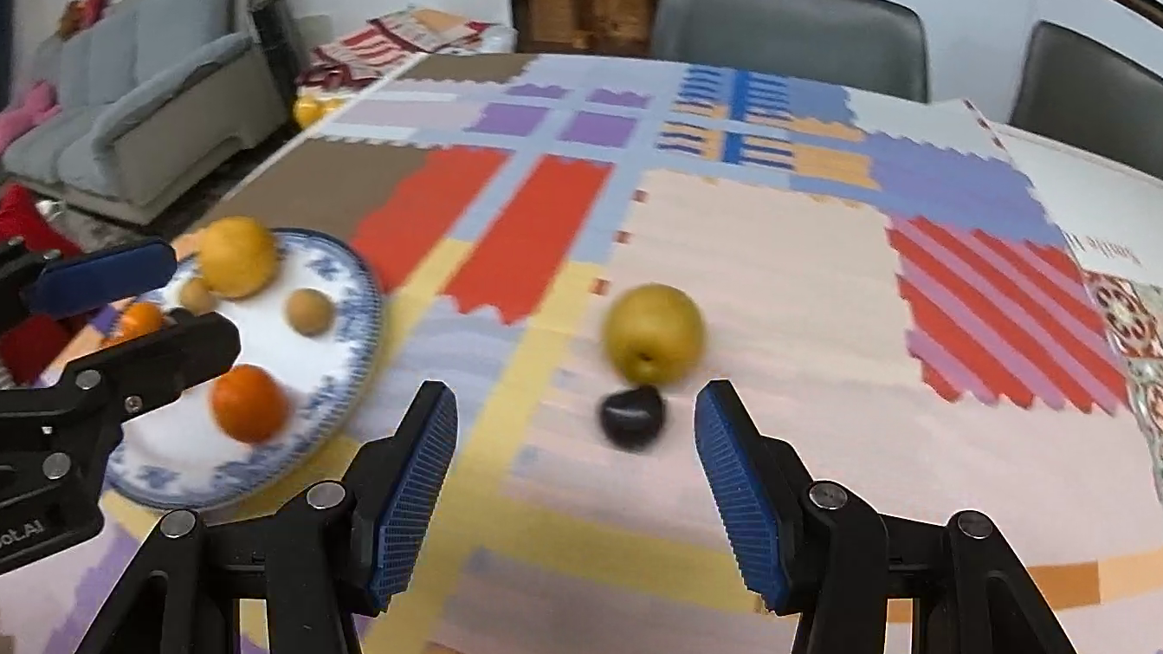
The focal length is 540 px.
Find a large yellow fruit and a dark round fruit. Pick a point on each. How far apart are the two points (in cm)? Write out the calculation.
Large yellow fruit: pixel (237, 259), depth ~ 27.4 cm
Dark round fruit: pixel (632, 416), depth ~ 21.0 cm
Gap in the image plane ~ 23.4 cm
Depth gap = 27.4 - 21.0 = 6.4 cm
Distance = sqrt(gap in the image plane**2 + depth gap**2) = sqrt(23.4**2 + 6.4**2) = 24.3 cm
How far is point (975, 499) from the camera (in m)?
0.176
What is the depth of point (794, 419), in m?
0.226
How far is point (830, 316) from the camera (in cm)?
27.6
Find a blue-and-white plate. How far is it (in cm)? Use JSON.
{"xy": [175, 459], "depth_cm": 20.0}
